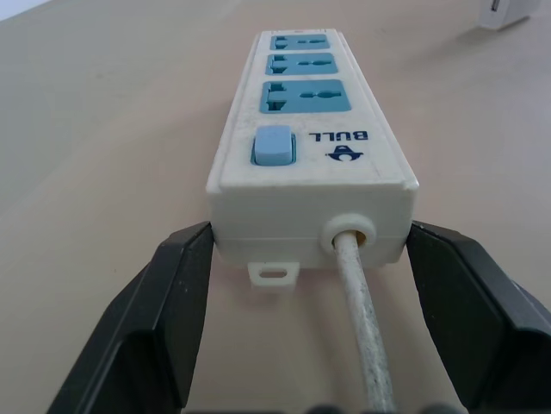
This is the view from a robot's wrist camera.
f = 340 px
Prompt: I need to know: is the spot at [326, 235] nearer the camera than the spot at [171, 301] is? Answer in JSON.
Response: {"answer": false}

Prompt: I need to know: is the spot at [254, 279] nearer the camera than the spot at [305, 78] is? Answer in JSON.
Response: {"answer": true}

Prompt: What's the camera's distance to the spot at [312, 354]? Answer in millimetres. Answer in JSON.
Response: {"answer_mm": 100}

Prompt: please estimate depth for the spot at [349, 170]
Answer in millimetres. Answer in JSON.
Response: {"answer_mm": 91}

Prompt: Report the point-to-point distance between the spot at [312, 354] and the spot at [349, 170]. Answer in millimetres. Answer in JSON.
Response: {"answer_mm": 55}

